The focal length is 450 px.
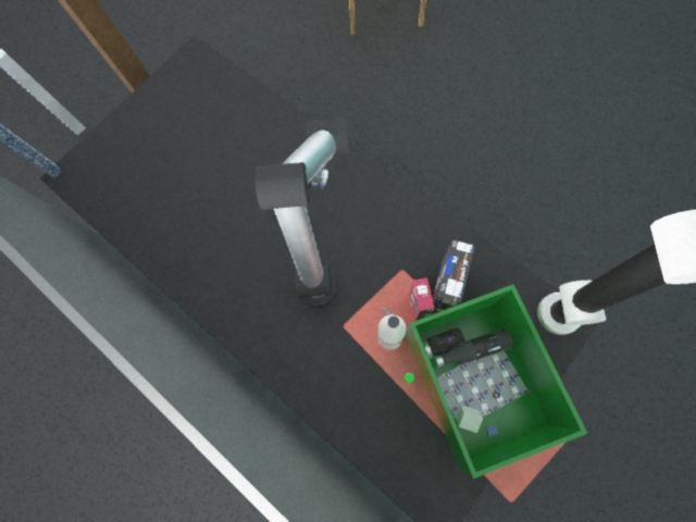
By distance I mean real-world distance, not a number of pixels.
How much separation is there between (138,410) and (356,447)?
1.178 meters

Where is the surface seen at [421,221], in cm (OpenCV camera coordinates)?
(24.7, -13.4, 152.0)

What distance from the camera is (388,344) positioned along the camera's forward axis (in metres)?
1.266

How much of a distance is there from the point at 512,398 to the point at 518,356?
0.124 m

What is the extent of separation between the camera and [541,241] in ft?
6.964

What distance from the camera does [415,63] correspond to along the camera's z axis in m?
2.460

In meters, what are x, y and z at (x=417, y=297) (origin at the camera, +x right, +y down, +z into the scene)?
(0.194, 0.102, 1.268)

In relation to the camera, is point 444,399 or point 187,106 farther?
point 187,106

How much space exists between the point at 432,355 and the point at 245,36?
7.110 feet

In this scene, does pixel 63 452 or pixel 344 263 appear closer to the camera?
pixel 344 263

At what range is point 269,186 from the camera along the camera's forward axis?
913mm

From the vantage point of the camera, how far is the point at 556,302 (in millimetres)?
1342

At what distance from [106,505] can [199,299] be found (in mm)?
1123

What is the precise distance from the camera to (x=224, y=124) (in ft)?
5.508

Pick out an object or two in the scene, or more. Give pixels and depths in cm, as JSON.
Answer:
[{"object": "block", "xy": [469, 419], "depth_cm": 126.3}, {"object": "bottle", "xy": [476, 348], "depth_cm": 129.3}, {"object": "book", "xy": [482, 384], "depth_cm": 134.2}, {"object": "box", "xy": [452, 276], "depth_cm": 124.6}]

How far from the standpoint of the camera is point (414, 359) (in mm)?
1384

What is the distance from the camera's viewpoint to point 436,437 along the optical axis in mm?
1319
